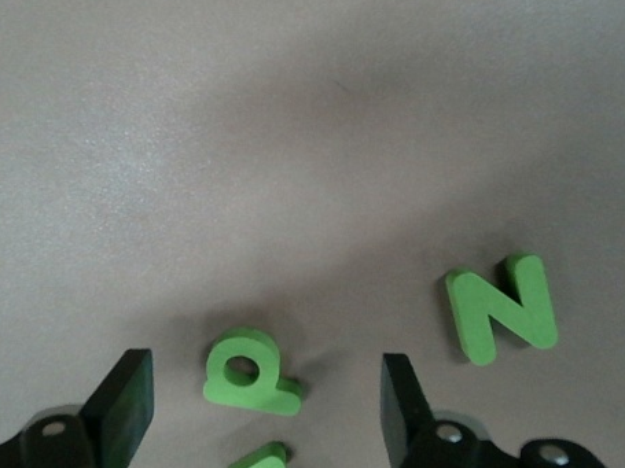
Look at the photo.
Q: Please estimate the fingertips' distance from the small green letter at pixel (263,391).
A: 0.010 m
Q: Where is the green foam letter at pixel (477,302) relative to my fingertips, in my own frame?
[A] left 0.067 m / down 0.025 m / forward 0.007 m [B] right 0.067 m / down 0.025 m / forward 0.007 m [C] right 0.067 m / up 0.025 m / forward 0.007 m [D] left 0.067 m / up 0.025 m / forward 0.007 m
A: C
